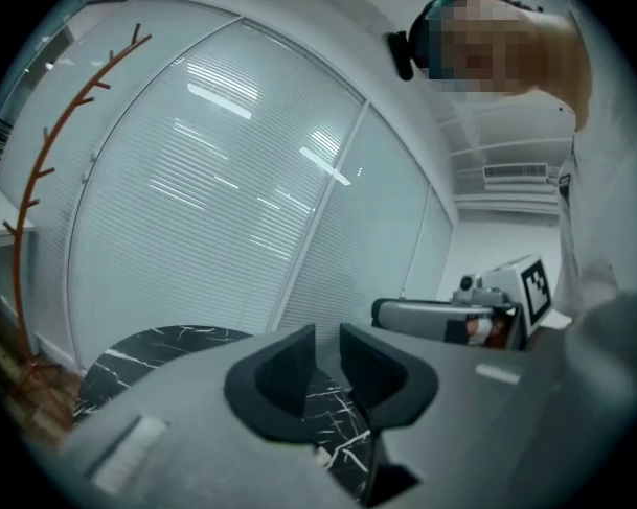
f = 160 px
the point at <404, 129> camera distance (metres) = 1.136
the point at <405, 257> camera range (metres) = 1.359
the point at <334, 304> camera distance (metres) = 1.012
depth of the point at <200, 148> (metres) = 0.506
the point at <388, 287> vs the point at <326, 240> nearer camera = point at <326, 240>
